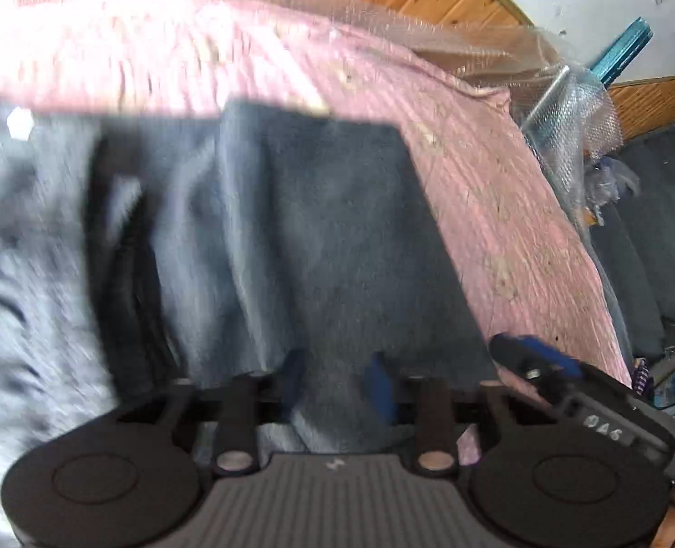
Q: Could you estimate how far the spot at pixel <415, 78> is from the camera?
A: 423 millimetres
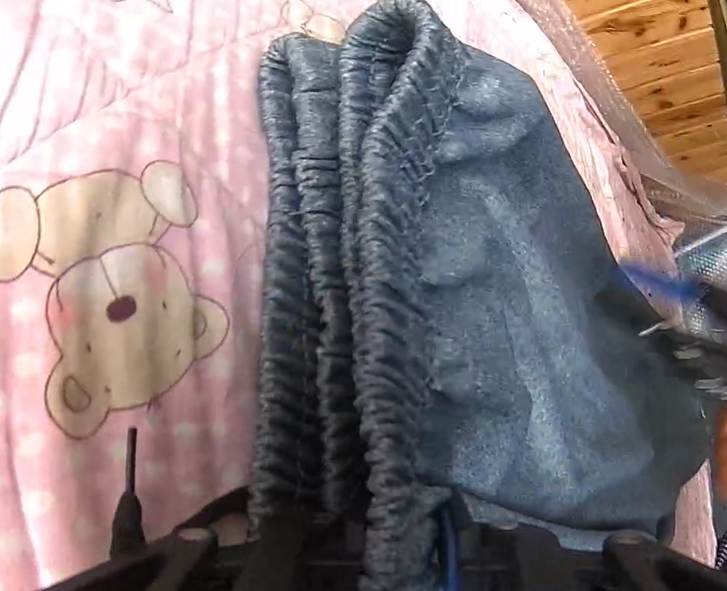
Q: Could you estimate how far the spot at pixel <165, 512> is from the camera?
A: 107 millimetres
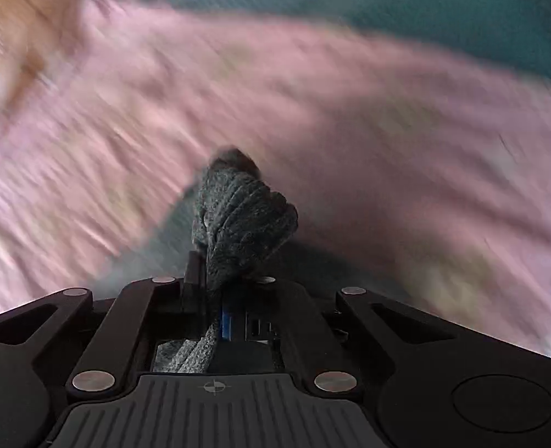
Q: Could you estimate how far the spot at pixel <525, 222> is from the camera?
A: 205 millimetres
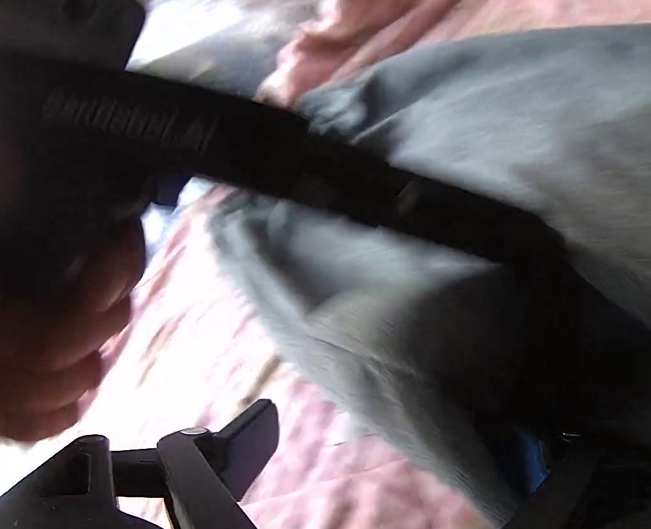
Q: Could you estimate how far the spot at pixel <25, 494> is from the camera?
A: 61 millimetres
